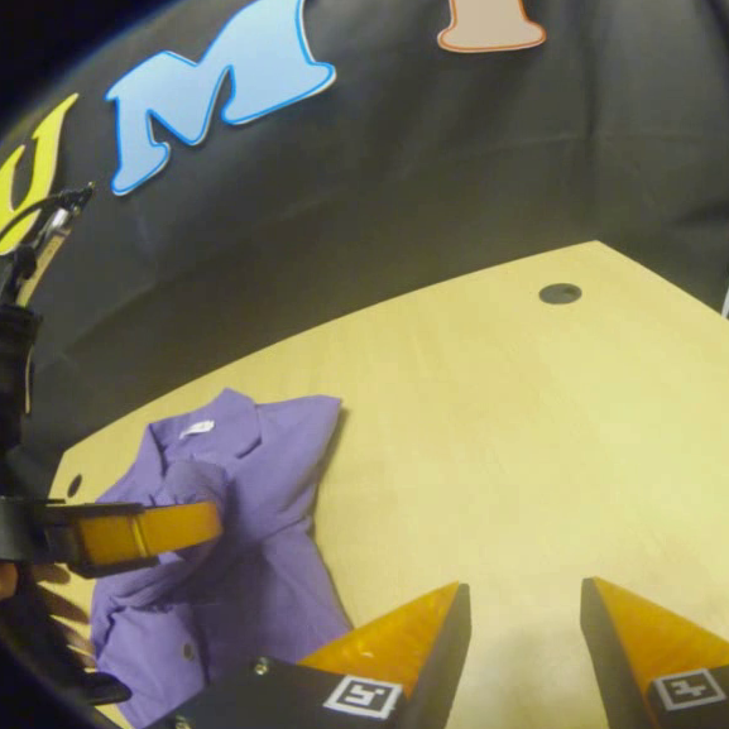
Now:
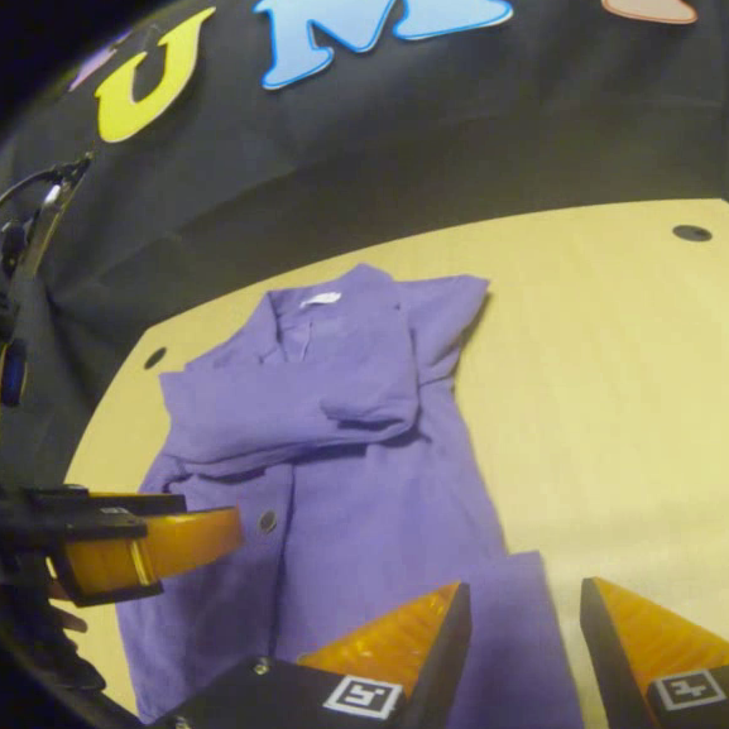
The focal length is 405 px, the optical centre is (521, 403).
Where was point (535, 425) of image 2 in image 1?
[391, 566]
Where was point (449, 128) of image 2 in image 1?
[293, 219]
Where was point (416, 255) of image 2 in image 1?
[284, 365]
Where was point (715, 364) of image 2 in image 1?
[582, 463]
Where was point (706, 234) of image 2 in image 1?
[575, 291]
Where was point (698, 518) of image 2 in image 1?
[567, 655]
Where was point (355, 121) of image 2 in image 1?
[203, 226]
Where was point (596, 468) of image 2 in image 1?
hidden
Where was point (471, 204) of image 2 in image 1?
[332, 295]
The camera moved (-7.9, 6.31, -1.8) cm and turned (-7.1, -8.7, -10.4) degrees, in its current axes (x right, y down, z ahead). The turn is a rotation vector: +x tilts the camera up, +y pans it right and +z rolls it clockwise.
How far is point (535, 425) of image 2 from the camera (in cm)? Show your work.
Same point in image 1: (391, 566)
Lens distortion: too large to triangulate
Depth ≈ 29.4 cm
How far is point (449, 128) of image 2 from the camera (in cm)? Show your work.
Same point in image 1: (293, 219)
Lens distortion: too large to triangulate
Depth ≈ 44.2 cm
